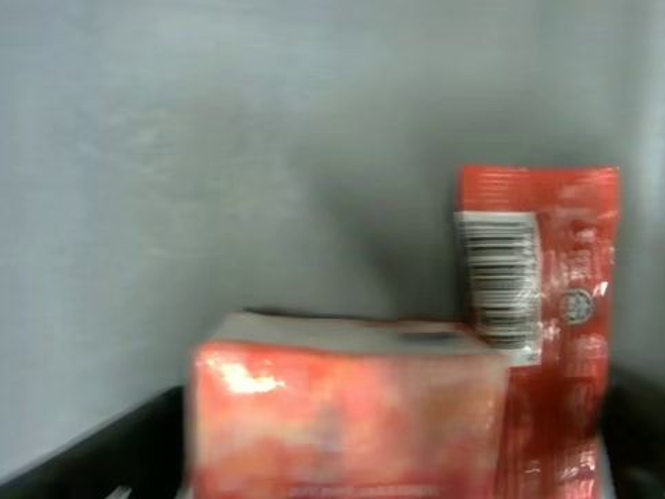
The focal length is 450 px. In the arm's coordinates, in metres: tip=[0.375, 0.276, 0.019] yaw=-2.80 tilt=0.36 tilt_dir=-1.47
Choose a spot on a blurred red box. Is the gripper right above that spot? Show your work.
Blurred red box: pixel (349, 408)
Going straight down, the gripper lands at: (393, 409)
Error right in the picture ≈ -0.009 m
Error up in the picture ≈ 0.011 m
Picture right, in the arm's axes = (cos(yaw), sin(yaw)) = (cos(-2.80), sin(-2.80)) = (-0.942, -0.335)
Picture up, in the arm's axes = (-sin(yaw), cos(yaw)) = (0.335, -0.942)
Move = error right * picture right + error up * picture up = -0.009 * (-0.942, -0.335) + 0.011 * (0.335, -0.942) = (0.012, -0.007) m
Target = tip + move = (0.375, 0.276) + (0.012, -0.007) = (0.387, 0.269) m
Length of the move = sqrt(0.012^2 + (-0.007)^2) = 0.014 m
Lined up (within 0.02 m)? 0.014 < 0.02, so yes
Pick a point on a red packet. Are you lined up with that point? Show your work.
Red packet: pixel (543, 264)
Going straight down, the gripper lands at: (393, 409)
Error right in the picture ≈ 0.028 m
Error up in the picture ≈ 0.032 m
Picture right, in the arm's axes = (cos(yaw), sin(yaw)) = (cos(-2.80), sin(-2.80)) = (-0.942, -0.335)
Picture up, in the arm's axes = (-sin(yaw), cos(yaw)) = (0.335, -0.942)
Move = error right * picture right + error up * picture up = 0.028 * (-0.942, -0.335) + 0.032 * (0.335, -0.942) = (-0.016, -0.040) m
Target = tip + move = (0.375, 0.276) + (-0.016, -0.040) = (0.359, 0.236) m
Length of the move = sqrt((-0.016)^2 + (-0.040)^2) = 0.043 m
Lined up (within 0.02 m)? 0.043 >= 0.02, so no
